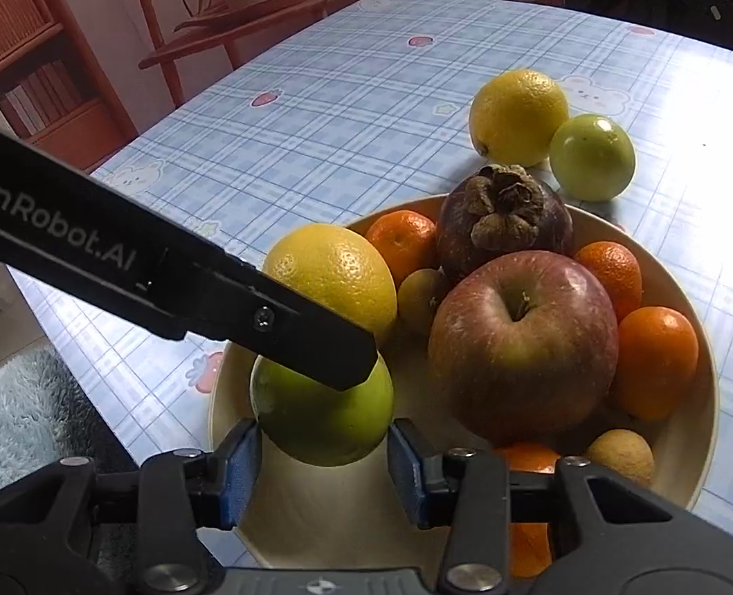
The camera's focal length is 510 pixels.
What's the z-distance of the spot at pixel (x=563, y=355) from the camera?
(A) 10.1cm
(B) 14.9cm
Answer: (B)
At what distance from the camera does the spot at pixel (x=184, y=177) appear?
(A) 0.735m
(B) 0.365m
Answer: (B)
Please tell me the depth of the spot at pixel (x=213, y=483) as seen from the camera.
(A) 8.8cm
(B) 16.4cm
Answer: (A)
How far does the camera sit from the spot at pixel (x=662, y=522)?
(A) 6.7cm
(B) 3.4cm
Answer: (A)
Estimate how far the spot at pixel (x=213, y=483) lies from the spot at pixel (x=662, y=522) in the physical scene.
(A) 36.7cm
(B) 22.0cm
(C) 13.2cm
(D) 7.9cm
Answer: (D)
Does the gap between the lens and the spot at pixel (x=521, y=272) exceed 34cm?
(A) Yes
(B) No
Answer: (B)
